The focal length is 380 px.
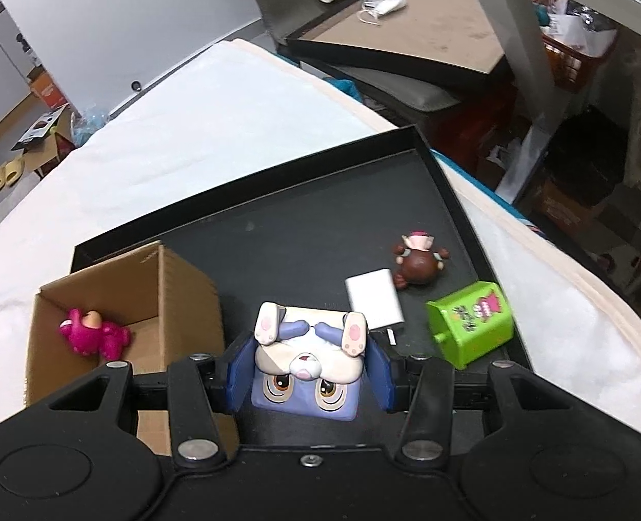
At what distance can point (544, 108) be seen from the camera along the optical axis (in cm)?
44.9

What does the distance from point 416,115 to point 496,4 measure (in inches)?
7.96

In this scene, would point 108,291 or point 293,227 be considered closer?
point 108,291

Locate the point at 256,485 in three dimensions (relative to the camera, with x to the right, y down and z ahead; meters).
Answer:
(-0.009, 0.034, 0.050)

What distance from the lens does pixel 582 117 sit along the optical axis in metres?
0.555

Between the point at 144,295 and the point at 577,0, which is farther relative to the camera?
the point at 144,295

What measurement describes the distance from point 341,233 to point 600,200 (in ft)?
1.695

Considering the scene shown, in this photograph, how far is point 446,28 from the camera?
513mm

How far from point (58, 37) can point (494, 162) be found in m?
1.444

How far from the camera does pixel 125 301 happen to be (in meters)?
0.299

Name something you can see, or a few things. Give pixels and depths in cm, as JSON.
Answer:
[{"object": "black tray", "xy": [301, 238], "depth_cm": 34.7}, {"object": "open cardboard box", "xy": [124, 315], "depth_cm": 31.5}, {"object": "blue-and-cream bunny cube toy", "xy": [307, 371], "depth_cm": 11.9}]

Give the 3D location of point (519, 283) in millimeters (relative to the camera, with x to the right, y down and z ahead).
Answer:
(161, 20, 279)

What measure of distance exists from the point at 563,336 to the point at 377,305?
15.3 cm

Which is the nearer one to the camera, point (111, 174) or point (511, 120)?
point (111, 174)

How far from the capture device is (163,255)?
0.826 ft

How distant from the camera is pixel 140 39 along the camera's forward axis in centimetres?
117.5

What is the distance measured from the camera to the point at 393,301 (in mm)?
284

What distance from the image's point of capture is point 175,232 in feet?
1.262
